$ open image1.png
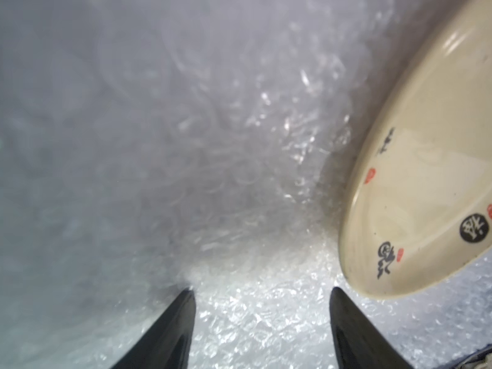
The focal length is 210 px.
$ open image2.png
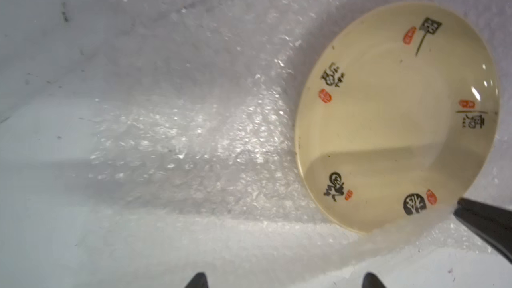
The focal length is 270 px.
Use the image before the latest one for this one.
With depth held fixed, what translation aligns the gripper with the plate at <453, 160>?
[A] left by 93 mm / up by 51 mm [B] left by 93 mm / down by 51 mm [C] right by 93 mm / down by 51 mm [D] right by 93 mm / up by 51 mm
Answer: D
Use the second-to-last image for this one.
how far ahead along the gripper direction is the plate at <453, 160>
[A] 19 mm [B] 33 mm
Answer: B
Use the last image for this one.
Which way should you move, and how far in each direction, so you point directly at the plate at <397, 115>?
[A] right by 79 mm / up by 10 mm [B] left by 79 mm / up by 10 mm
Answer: A
